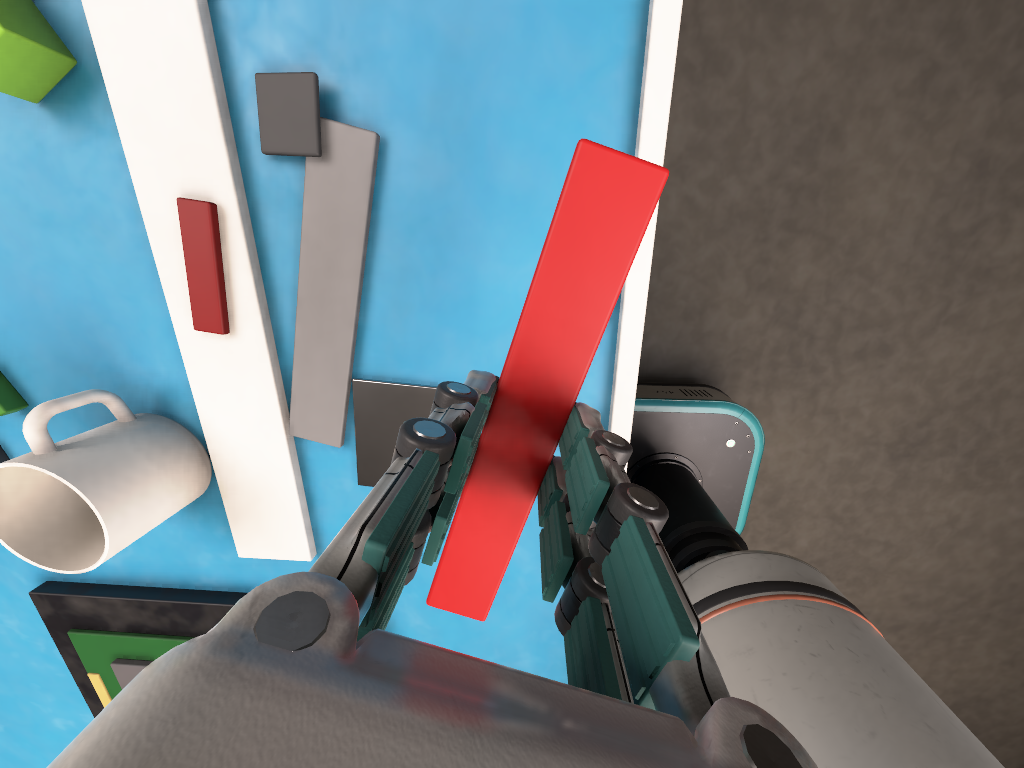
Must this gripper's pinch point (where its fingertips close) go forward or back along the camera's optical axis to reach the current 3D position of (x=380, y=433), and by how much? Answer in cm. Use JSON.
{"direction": "forward", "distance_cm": 18.7}

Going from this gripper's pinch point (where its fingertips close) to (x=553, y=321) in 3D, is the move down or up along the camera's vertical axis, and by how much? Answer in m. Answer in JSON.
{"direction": "up", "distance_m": 0.053}

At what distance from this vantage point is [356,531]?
2.47 inches

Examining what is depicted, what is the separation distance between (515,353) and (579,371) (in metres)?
0.026

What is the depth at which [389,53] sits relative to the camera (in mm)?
247

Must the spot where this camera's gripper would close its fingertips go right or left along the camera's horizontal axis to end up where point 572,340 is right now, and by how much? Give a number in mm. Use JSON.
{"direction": "right", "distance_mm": 22}

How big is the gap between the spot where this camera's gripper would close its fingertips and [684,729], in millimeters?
101

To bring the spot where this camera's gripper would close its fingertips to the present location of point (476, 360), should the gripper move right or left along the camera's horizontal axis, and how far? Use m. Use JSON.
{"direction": "left", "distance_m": 0.032}

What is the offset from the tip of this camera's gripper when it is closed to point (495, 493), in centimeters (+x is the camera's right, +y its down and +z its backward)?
(-0.9, 2.0, -1.8)

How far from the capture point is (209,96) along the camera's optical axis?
251 mm

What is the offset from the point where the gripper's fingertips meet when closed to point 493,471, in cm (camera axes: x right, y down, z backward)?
(-1.0, 0.9, -1.5)

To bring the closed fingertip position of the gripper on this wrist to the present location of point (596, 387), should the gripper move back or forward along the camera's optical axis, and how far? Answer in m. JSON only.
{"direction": "forward", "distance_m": 0.166}

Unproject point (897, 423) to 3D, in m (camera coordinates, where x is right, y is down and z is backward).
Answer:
(1.106, 0.113, -1.039)

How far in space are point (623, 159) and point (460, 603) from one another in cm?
20.9

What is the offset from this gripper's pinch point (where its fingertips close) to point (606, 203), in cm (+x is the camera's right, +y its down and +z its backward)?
(3.1, -9.2, 2.1)

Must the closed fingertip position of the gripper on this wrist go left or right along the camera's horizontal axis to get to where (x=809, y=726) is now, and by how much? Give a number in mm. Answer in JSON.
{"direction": "right", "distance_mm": 275}

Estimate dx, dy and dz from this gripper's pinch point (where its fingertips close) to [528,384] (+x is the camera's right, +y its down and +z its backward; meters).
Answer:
(0.005, -0.029, -0.001)

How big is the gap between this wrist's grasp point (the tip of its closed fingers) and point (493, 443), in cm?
1.5

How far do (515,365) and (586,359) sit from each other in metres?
0.028

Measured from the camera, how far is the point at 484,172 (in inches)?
10.47
